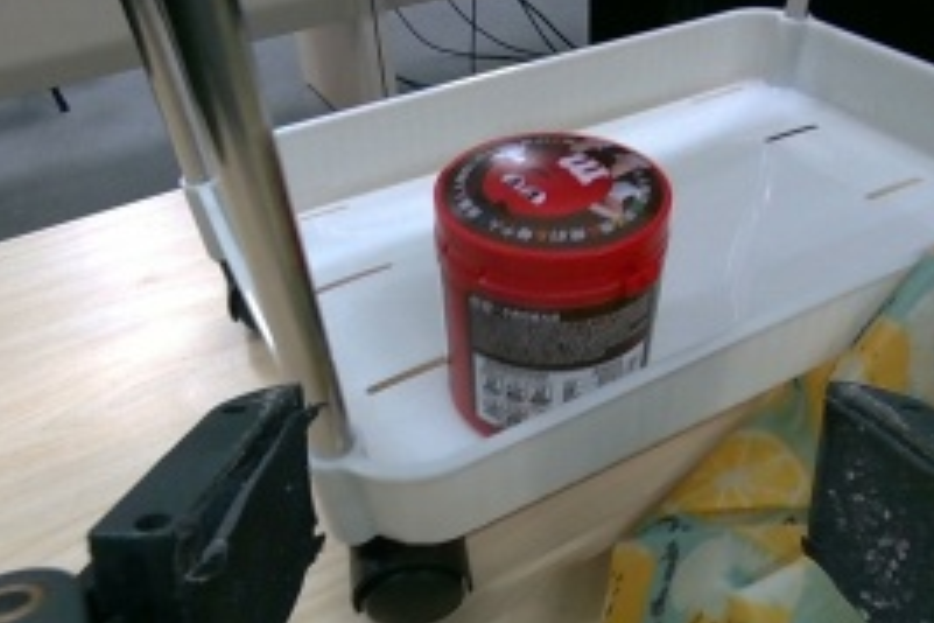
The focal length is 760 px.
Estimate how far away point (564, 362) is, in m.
0.205
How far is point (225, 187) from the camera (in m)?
0.139
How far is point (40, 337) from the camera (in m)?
0.345
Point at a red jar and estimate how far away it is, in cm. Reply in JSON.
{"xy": [557, 271], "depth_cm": 18.6}
